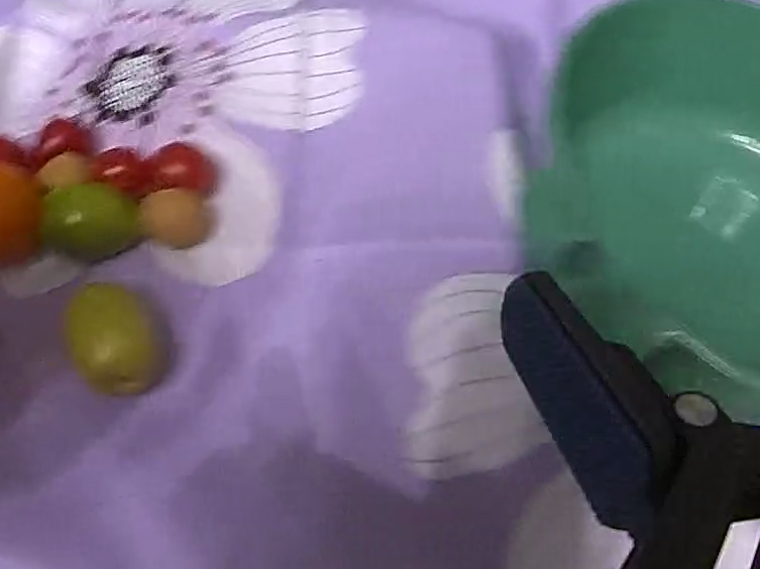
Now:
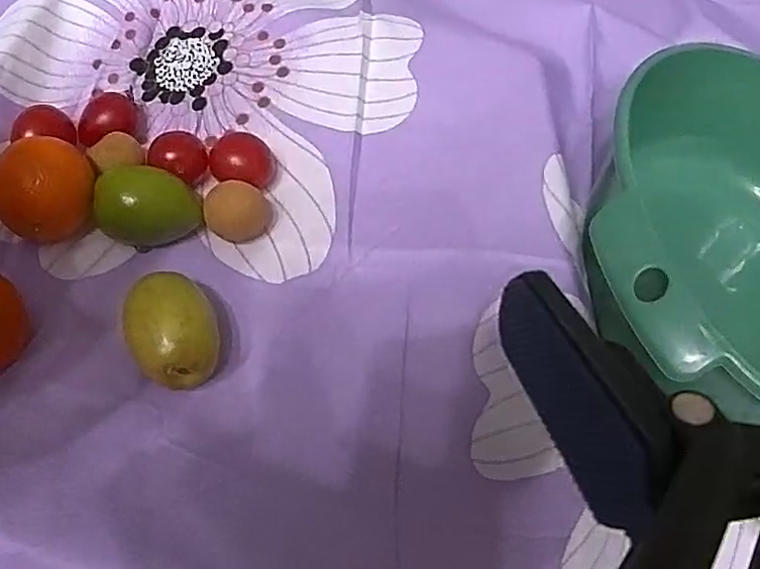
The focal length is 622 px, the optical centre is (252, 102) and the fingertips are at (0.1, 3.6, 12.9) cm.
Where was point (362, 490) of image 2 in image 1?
[310, 490]
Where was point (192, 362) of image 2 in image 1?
[131, 370]
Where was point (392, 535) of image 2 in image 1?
[334, 533]
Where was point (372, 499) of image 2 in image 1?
[321, 499]
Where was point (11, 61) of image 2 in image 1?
out of view
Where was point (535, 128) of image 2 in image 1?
[483, 105]
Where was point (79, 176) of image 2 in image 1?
[23, 198]
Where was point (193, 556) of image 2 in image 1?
[147, 562]
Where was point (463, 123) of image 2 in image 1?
[408, 108]
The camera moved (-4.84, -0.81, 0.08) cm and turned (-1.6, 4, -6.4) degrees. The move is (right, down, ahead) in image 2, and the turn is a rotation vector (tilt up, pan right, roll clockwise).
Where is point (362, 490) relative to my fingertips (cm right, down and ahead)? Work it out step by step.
Same point in image 1: (310, 490)
Lens distortion: too large to triangulate
Depth by eye ≈ 17.3 cm
Right of the camera ≈ 3.6 cm
Down from the camera ≈ 12.8 cm
Offset = (right, down, depth) - fingertips = (3.6, 12.8, 17.3) - (0.1, 3.6, 12.9) = (3.5, 9.2, 4.4) cm
Between the fingers? no
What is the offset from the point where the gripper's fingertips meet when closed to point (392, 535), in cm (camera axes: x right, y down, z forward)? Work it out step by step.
Same point in image 1: (334, 533)
Lens distortion: too large to triangulate
Depth by eye ≈ 15.7 cm
Right of the camera ≈ 4.4 cm
Down from the camera ≈ 13.6 cm
Offset = (right, down, depth) - fingertips = (4.4, 13.6, 15.7) - (0.1, 3.6, 12.9) = (4.3, 10.0, 2.8) cm
Between the fingers? no
